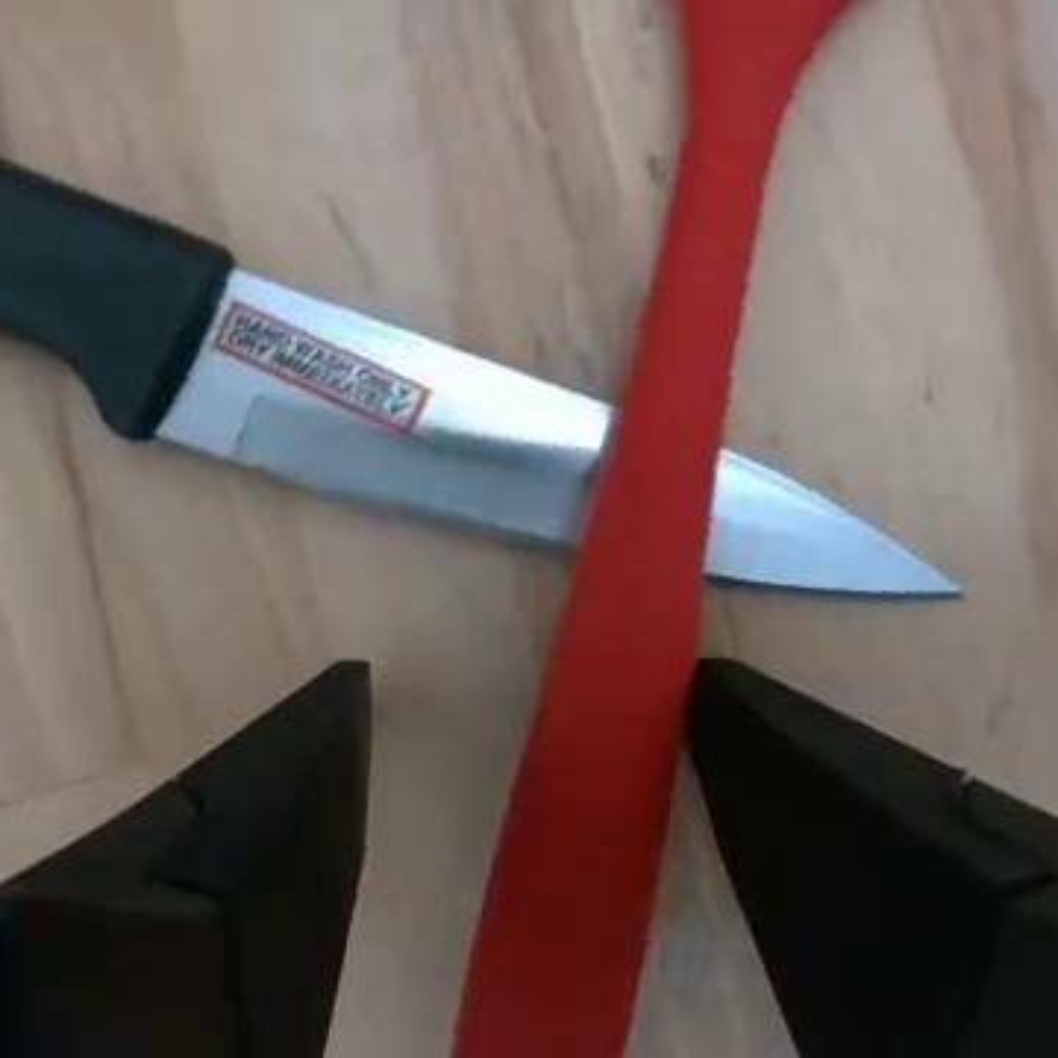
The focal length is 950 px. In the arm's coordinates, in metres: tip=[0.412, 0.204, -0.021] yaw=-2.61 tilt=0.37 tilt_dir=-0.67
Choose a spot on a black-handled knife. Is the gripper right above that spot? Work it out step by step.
Black-handled knife: at (86, 295)
Going straight down, the gripper lands at: (530, 693)
Gap right in the picture ~ -0.045 m
Gap up in the picture ~ 0.042 m
Picture right, in the arm's axes = (cos(yaw), sin(yaw)) = (cos(-2.61), sin(-2.61)) = (-0.862, -0.507)
Picture up, in the arm's axes = (-sin(yaw), cos(yaw)) = (0.507, -0.862)
Move = gap right * picture right + gap up * picture up = -0.045 * (-0.862, -0.507) + 0.042 * (0.507, -0.862) = (0.060, -0.013) m
Target = tip + move = (0.412, 0.204) + (0.060, -0.013) = (0.472, 0.191) m
Length of the move = sqrt(0.060**2 + (-0.013)**2) = 0.061 m
Lined up (within 0.02 m)? 0.061 >= 0.02, so no
